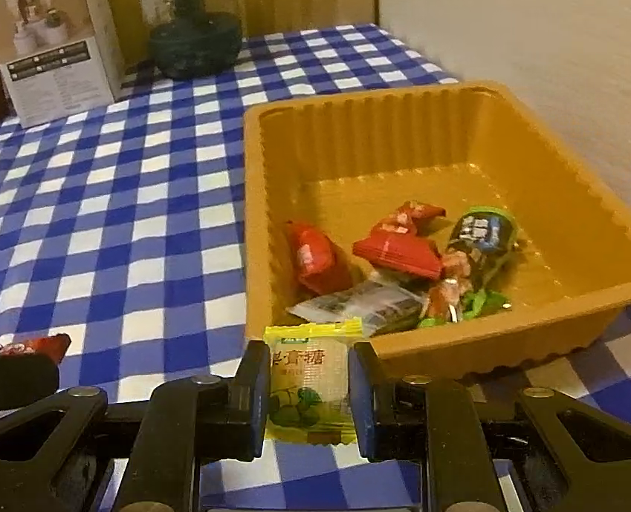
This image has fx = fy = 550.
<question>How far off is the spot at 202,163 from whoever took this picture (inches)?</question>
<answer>~20.0 in</answer>
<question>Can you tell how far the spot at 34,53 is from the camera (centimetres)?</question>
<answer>~58.5 cm</answer>
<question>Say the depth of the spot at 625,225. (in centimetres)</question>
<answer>~27.3 cm</answer>
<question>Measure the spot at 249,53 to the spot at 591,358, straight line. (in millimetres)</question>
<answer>~621 mm</answer>
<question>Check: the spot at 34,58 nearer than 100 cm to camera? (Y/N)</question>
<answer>Y</answer>
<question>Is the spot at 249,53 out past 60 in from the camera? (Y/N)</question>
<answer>N</answer>
